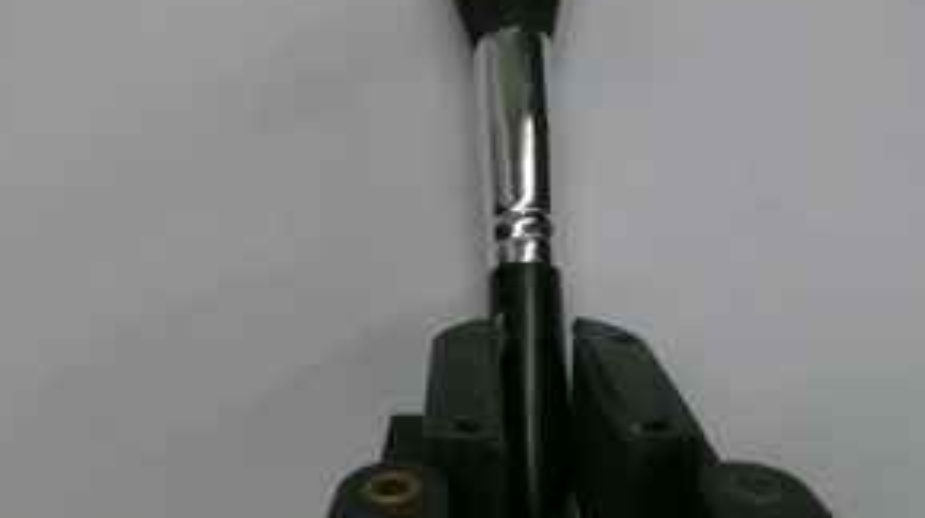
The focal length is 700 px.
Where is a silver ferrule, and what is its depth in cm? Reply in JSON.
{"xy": [513, 46], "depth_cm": 10.8}
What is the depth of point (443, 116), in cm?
13.1
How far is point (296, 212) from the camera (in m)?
0.124
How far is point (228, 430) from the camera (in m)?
0.112
